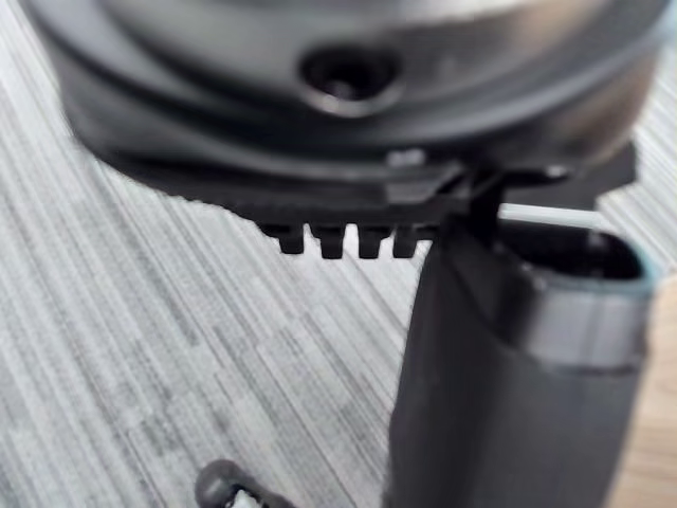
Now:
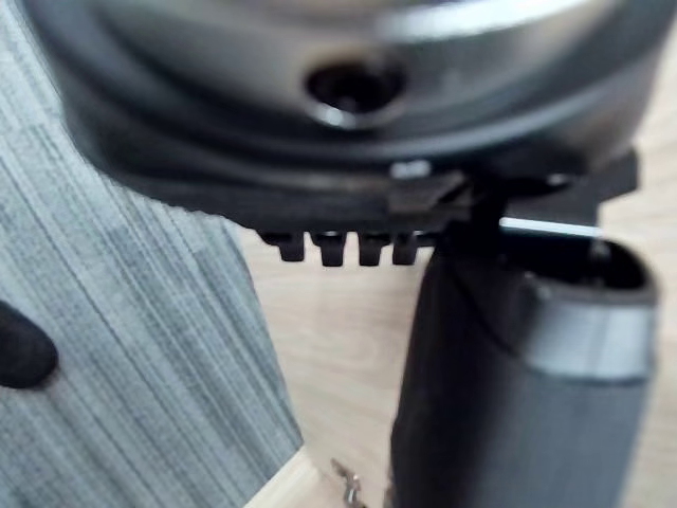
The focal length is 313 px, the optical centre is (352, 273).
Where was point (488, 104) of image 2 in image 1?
moved
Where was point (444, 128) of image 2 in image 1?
moved
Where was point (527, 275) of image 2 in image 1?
on the gripper
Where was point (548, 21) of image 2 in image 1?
moved
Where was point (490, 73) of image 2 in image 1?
moved
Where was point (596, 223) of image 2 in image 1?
moved
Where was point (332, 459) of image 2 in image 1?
out of view
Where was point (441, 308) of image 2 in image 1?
on the gripper
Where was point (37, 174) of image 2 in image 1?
[296, 374]
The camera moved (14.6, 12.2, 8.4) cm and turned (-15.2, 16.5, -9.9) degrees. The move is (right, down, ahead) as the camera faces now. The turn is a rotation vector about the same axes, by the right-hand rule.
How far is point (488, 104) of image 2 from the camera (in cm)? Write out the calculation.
In image 1: it moved, so can't triangulate
Depth by eye ≈ 4.1 cm
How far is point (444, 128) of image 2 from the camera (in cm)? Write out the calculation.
In image 1: it moved, so can't triangulate
Depth by eye ≈ 4.2 cm
